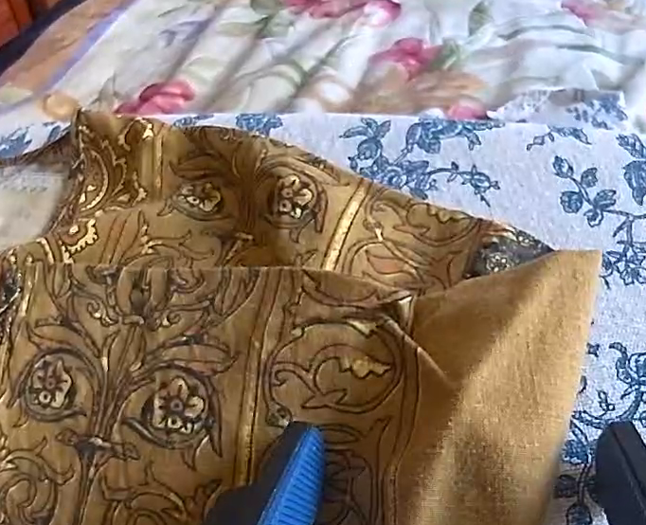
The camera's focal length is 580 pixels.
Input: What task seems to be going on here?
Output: Handling or folding fabric
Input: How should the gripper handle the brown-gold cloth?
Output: Pinch it gently near an edge and move it slowly so it doesn't bunch up or drag the fabric underneath.
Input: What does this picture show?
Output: A brown-gold cloth with a scrolling floral print lies partly folded on blue-and-white floral fabric, with gripper jaws at the bottom edge and a pink-flowered fabric behind.
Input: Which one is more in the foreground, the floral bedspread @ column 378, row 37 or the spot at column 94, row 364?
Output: The spot at column 94, row 364 is the nearer one.
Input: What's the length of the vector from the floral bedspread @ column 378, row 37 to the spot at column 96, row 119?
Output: Estimated: 0.648 m.
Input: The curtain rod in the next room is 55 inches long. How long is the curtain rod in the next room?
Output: The curtain rod in the next room is 55 inches long.
